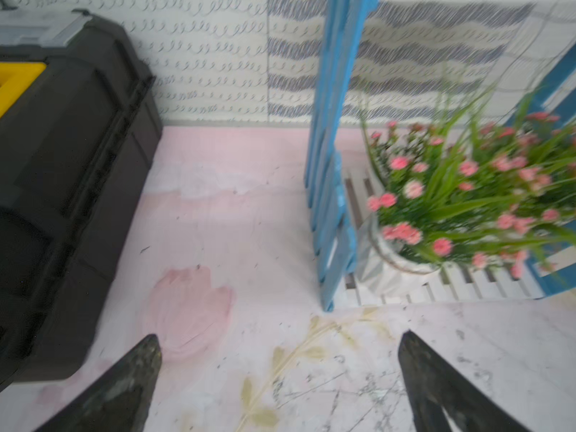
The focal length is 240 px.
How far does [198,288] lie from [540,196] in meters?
0.368

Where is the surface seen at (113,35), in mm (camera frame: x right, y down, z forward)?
(-234, -227, 312)

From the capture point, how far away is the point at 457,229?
198 mm

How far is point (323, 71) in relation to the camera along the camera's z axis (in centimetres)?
23.0

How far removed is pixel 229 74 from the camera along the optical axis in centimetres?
43.9

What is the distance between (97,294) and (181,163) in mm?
231

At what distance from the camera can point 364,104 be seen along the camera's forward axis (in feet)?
1.651

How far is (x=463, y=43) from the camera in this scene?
424 mm

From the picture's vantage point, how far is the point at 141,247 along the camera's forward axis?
1.117ft

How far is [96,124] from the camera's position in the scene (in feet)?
0.933

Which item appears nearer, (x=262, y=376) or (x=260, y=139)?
(x=262, y=376)

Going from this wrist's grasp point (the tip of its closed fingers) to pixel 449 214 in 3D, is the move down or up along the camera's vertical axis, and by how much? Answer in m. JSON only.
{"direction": "up", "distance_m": 0.050}

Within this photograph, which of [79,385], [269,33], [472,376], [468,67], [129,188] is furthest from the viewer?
[468,67]

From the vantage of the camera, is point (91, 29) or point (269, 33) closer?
point (91, 29)

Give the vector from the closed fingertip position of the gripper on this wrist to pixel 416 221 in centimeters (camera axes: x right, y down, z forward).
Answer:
(10.8, -4.4, 10.7)

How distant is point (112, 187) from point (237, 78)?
0.280m

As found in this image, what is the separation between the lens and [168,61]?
0.412 m

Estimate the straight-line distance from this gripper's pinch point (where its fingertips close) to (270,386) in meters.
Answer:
0.210

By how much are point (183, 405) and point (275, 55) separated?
0.486 meters

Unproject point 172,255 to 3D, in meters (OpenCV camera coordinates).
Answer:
(-0.163, 0.052, 0.337)

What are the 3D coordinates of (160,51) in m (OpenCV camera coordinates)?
(-0.218, -0.263, 0.400)

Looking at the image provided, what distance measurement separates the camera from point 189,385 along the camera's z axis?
0.261m

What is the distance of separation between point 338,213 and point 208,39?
0.376 m

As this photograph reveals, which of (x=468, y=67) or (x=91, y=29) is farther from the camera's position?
(x=468, y=67)

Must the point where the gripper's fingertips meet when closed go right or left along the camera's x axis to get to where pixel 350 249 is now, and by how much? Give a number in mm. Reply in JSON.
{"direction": "right", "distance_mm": 48}

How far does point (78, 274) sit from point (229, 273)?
16.3cm

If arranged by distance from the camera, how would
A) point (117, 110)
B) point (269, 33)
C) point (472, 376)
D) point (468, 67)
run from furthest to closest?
point (468, 67) → point (269, 33) → point (117, 110) → point (472, 376)
